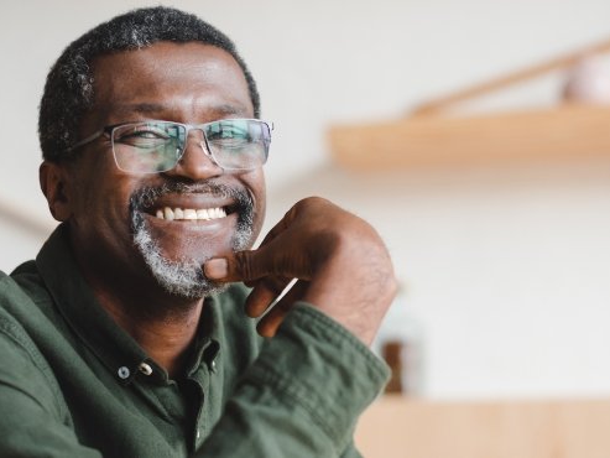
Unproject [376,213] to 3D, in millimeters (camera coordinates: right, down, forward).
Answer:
(148, -32, 2509)

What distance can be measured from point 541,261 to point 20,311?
1.53 metres

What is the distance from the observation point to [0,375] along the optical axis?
1.00 metres

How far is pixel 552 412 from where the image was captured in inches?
80.5

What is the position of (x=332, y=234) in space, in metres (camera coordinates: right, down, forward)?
(0.02, 0.00, 1.01)

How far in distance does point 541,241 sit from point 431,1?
0.55 metres

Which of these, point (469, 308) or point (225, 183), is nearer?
point (225, 183)

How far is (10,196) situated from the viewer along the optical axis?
262cm

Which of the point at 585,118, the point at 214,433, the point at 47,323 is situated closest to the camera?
the point at 214,433

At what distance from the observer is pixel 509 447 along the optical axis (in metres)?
2.06

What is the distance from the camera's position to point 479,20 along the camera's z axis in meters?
2.51

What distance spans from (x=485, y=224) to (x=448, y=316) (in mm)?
203

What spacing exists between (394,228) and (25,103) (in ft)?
2.77

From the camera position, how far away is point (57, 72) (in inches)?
50.2

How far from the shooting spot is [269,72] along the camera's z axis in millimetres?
2563

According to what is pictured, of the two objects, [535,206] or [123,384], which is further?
[535,206]

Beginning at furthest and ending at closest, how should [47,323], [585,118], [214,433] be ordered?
[585,118], [47,323], [214,433]

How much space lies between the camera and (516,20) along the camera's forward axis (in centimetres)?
249

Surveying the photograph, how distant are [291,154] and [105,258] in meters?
1.36

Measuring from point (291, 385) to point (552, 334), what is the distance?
1.67 m

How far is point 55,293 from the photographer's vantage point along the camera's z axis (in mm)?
1207

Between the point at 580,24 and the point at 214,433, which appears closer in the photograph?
the point at 214,433

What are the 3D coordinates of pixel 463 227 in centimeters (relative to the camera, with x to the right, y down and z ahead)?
(32, 0, 249)
